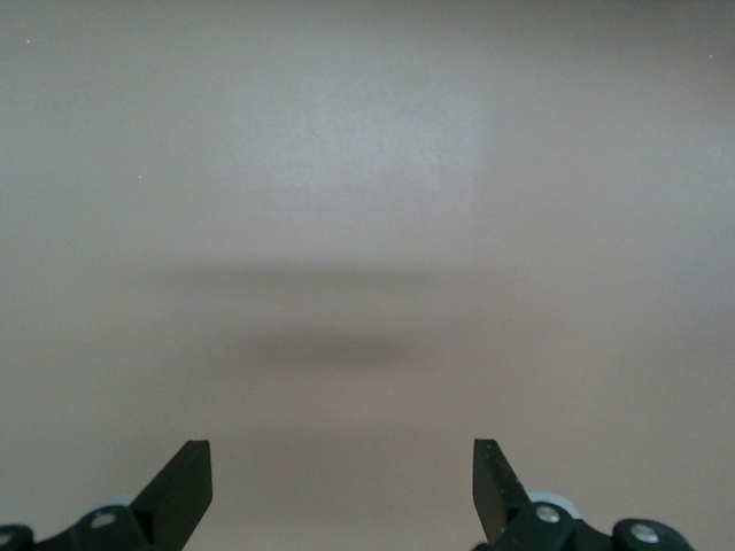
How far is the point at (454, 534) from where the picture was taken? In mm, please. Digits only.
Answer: 607
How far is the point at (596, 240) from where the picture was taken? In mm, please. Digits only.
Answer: 547
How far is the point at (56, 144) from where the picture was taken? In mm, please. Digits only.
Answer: 488
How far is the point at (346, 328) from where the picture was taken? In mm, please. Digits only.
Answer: 547
